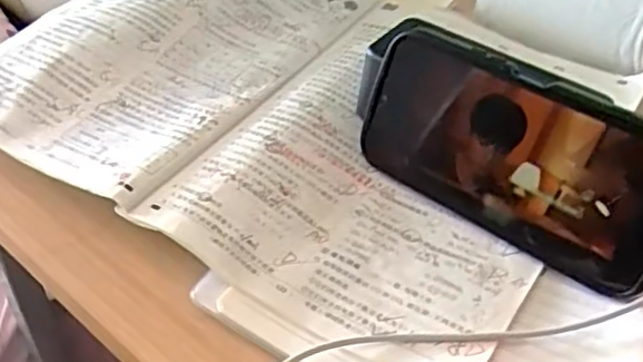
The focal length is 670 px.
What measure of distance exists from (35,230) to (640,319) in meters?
0.318

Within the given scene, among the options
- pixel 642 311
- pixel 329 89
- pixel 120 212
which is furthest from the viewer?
pixel 329 89

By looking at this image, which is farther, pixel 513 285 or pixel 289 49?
pixel 289 49

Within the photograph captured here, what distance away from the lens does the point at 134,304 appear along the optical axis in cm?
33.9

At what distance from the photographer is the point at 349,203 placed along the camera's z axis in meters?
0.386

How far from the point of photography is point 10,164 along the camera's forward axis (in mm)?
395

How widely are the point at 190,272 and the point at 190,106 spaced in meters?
0.129

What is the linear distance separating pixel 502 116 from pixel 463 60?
3.6cm

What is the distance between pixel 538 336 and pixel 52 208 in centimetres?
27.0

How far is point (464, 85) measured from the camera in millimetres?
363

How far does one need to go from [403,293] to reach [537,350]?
0.066 meters

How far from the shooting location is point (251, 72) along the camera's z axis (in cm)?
45.6

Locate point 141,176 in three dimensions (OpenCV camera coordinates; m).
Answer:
(-0.103, -0.003, 0.371)

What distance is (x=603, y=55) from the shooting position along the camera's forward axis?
49.0cm

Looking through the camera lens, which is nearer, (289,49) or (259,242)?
(259,242)

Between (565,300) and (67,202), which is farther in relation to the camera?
(67,202)

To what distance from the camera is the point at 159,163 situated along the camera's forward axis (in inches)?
15.05

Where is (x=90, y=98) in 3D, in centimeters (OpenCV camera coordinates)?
(-15.4, -5.5, 43.4)

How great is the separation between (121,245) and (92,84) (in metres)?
0.137

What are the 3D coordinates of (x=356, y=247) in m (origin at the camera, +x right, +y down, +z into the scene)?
(0.018, 0.036, 0.362)

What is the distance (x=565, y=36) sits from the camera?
1.639ft

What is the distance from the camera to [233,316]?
0.329 m

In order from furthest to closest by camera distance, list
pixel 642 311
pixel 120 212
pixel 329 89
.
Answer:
pixel 329 89 → pixel 120 212 → pixel 642 311
